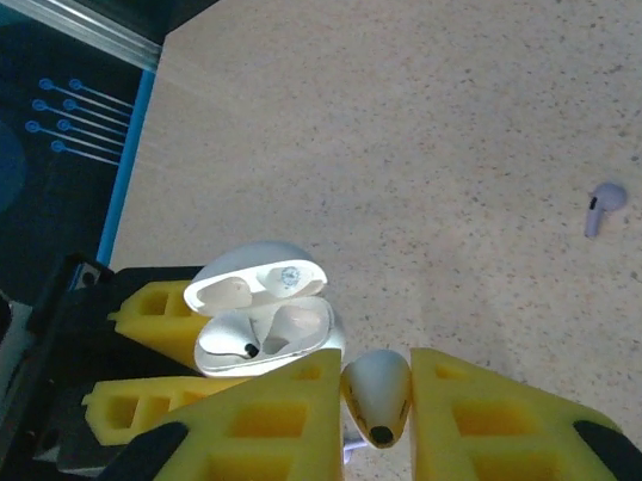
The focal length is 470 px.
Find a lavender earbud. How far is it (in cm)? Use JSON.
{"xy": [602, 207], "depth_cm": 26.5}
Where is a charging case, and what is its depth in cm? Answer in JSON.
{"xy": [264, 326], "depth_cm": 15.2}
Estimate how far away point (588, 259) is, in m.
0.270
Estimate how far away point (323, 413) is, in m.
0.066
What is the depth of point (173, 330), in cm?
16.2
